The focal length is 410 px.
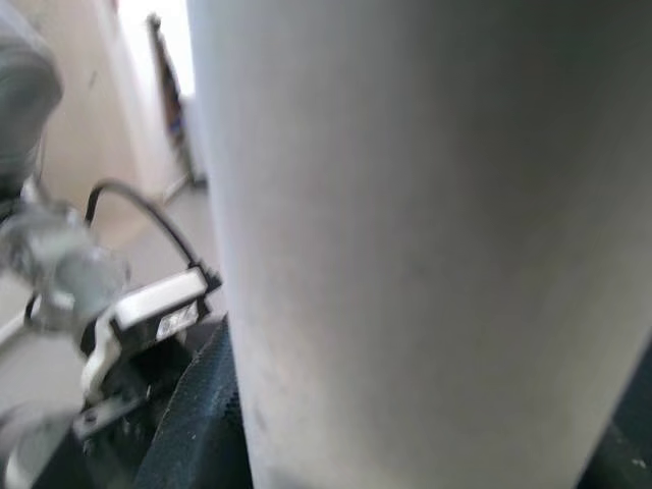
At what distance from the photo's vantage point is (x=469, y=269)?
0.155ft

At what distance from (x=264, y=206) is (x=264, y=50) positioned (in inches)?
0.72

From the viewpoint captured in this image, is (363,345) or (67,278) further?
(67,278)

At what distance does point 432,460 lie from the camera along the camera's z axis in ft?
0.202

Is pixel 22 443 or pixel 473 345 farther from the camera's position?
pixel 22 443

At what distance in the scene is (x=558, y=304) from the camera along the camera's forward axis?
0.049 meters

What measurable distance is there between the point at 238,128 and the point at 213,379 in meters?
0.043

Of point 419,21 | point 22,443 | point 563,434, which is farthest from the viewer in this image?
point 22,443

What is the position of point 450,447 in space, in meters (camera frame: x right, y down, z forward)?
(0.018, 0.031, 0.060)

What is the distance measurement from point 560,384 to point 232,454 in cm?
4.9

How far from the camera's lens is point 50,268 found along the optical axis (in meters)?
0.271

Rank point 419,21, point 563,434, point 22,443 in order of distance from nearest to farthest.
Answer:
point 419,21, point 563,434, point 22,443

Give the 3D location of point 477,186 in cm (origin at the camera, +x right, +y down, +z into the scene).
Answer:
(1.6, -0.5, 4.4)

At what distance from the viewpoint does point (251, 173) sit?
5.2 cm

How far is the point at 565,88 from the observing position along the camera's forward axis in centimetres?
4.0

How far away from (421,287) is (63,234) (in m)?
0.313

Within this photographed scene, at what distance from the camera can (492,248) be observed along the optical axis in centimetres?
4.6

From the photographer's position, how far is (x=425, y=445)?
60mm

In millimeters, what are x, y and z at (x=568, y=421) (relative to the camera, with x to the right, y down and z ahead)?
(36, 27, 61)

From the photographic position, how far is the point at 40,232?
0.285 meters

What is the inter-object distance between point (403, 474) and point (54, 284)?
276 millimetres

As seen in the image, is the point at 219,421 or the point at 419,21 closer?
the point at 419,21

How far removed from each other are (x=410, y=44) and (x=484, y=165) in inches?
0.56
